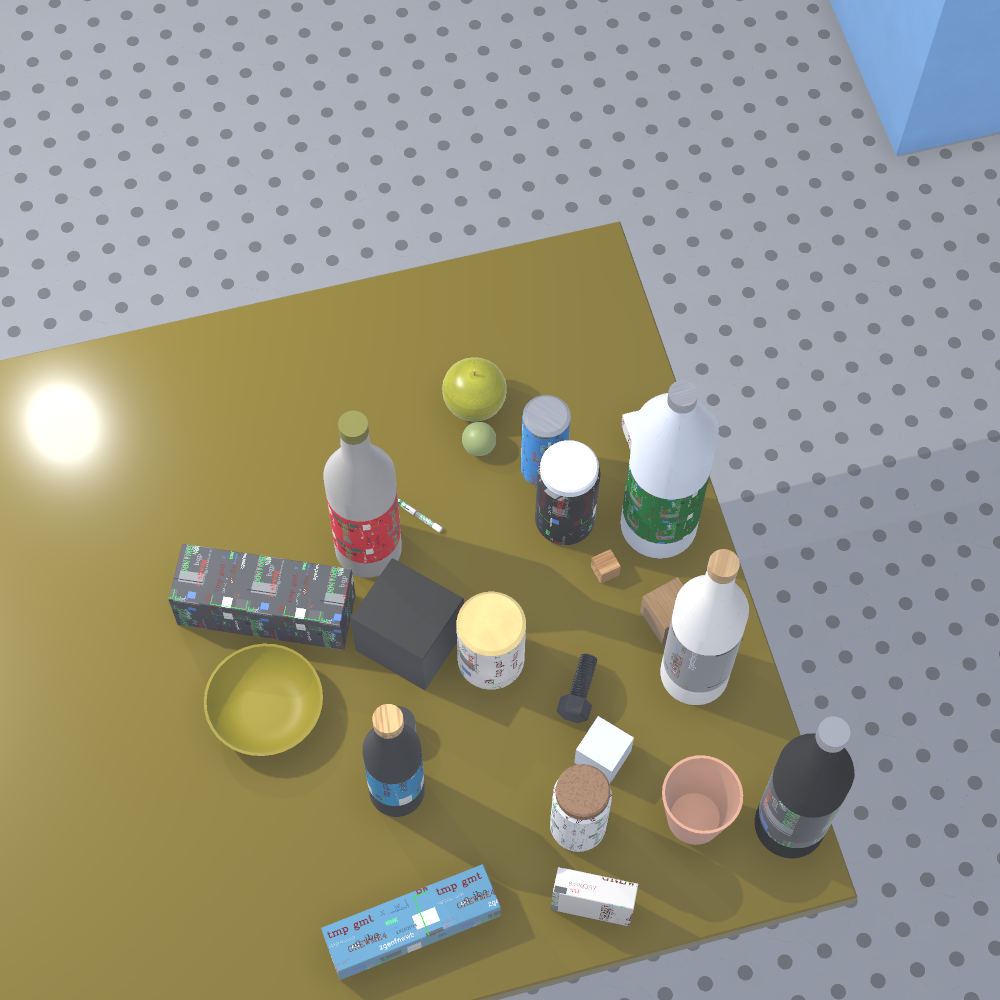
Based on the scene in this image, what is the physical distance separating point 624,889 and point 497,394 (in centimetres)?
59.8

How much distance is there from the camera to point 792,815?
6.578 feet

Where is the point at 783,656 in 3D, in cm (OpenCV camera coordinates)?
(41.0, 22.6, 289.4)

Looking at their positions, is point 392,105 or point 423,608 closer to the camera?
point 423,608

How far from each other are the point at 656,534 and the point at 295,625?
41.1cm

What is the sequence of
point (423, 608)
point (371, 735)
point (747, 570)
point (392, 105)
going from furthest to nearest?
point (392, 105) → point (747, 570) → point (423, 608) → point (371, 735)

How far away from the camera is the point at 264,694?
86.65 inches

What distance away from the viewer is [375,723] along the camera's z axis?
76.71 inches

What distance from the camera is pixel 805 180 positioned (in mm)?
3252

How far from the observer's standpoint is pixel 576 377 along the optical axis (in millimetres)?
2381

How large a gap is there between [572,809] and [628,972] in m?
0.76

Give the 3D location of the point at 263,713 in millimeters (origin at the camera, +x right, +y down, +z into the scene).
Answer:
(-259, 234, 2191)

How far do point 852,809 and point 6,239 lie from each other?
158.3cm

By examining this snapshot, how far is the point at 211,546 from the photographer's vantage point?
2282 millimetres

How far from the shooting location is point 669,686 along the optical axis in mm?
2194

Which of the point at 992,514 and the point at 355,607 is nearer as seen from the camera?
the point at 355,607

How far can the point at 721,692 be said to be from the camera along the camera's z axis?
86.71 inches
